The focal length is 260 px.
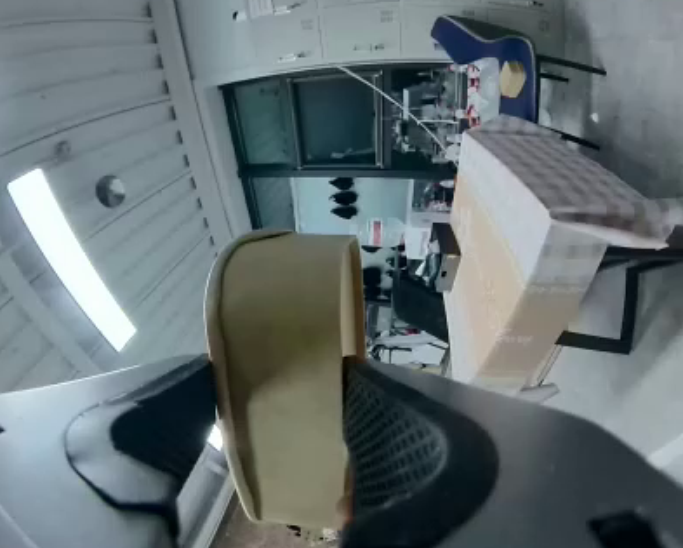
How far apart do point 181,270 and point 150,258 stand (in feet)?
1.809

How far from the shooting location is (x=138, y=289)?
7.256 ft

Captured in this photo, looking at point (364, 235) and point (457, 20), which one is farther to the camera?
point (364, 235)

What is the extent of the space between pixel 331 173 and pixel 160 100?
217.5cm

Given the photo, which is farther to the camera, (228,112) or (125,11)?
(228,112)

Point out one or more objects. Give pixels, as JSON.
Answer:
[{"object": "cloth-covered table", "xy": [534, 233]}]

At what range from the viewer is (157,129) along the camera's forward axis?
2077mm

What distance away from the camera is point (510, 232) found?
2.606 feet

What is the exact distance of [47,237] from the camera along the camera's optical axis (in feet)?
3.087

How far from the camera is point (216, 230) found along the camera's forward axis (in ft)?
11.011

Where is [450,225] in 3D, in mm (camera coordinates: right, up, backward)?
(618, 255, -1462)

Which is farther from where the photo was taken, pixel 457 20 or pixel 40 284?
pixel 40 284

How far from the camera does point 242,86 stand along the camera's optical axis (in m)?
2.566

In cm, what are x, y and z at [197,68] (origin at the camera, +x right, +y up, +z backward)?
(-152.1, 228.3, -206.9)

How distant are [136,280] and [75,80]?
2.007 metres

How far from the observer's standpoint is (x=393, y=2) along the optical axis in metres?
1.237

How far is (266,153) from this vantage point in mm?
3154

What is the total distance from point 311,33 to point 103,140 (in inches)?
79.08
